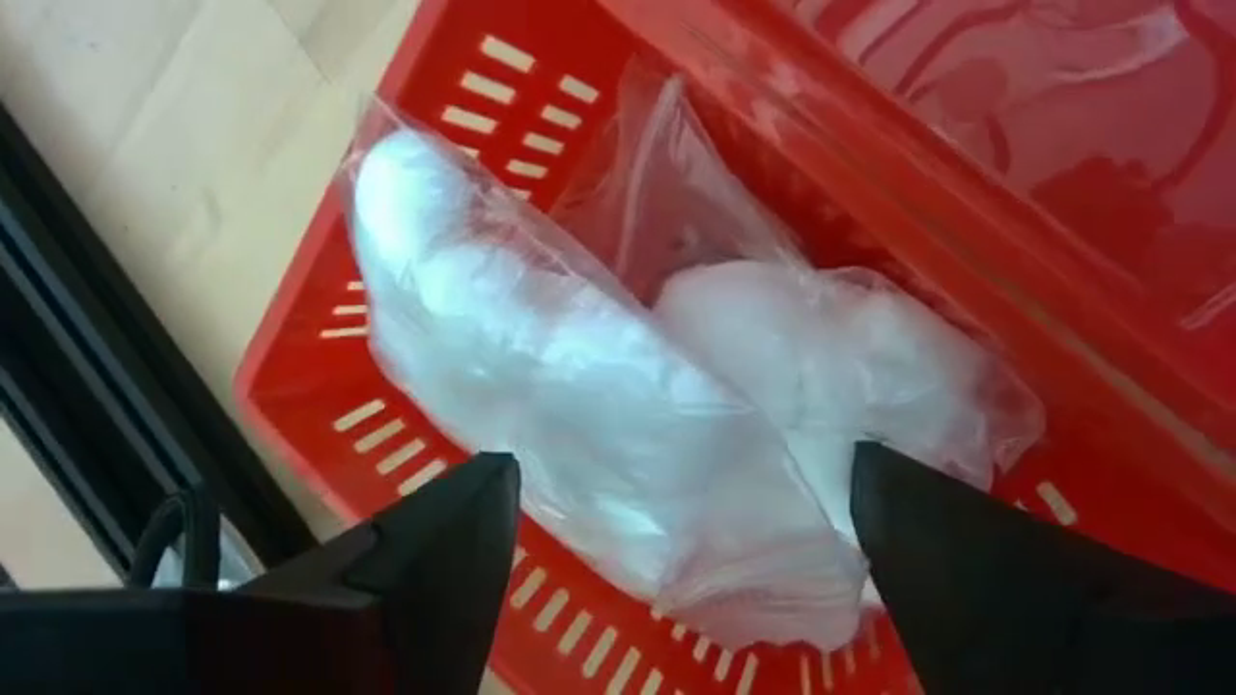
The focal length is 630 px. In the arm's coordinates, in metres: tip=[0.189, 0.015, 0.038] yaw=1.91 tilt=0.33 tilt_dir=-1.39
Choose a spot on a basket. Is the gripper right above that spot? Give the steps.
Basket: pixel (589, 630)
Going straight down, the gripper lands at: (680, 462)
Error right in the image ~ -0.026 m
Error up in the image ~ -0.060 m
Image right, in the arm's axes = (cos(yaw), sin(yaw)) = (cos(1.91), sin(1.91)) = (-0.333, 0.943)
Image up, in the arm's axes = (-sin(yaw), cos(yaw)) = (-0.943, -0.333)
Move = error right * image right + error up * image up = -0.026 * (-0.333, 0.943) + (-0.060) * (-0.943, -0.333) = (0.065, -0.005) m
New position = tip + move = (0.189, 0.015) + (0.065, -0.005) = (0.254, 0.010) m
Length of the move = sqrt(0.065**2 + (-0.005)**2) = 0.065 m
Lined up (within 0.02 m)? 0.065 >= 0.02, so no
